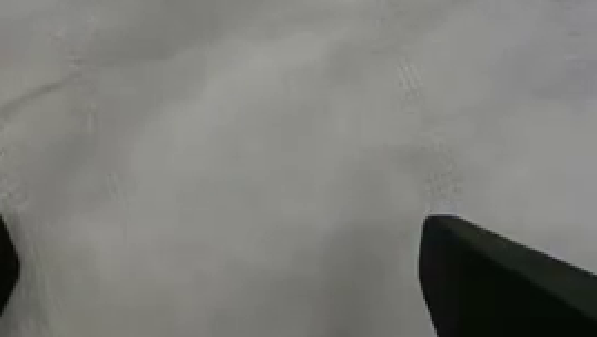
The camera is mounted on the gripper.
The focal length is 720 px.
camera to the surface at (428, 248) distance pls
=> ~11.2cm.
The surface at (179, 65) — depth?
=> ~12.7cm.
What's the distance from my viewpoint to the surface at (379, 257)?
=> ~13.6cm.
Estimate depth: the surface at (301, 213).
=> ~13.0cm.
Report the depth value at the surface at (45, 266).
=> ~11.0cm.
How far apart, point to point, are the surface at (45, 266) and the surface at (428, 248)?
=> ~5.8cm.
